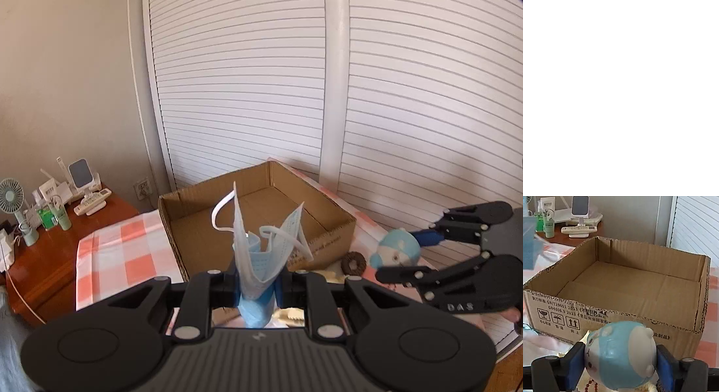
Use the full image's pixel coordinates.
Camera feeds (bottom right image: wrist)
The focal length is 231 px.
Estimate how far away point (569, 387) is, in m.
0.092
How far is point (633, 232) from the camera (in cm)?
114.7
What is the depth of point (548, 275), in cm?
37.1
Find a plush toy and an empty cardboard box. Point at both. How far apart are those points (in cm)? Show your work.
Plush toy: pixel (621, 358), depth ≈ 11.6 cm
Empty cardboard box: pixel (628, 281), depth ≈ 46.4 cm
Difference in the image plane ≈ 6.2 cm
Depth difference = 46.4 − 11.6 = 34.8 cm
Total distance = √(difference in the image plane² + depth difference²) = √(6.2² + 34.8²) = 35.3 cm
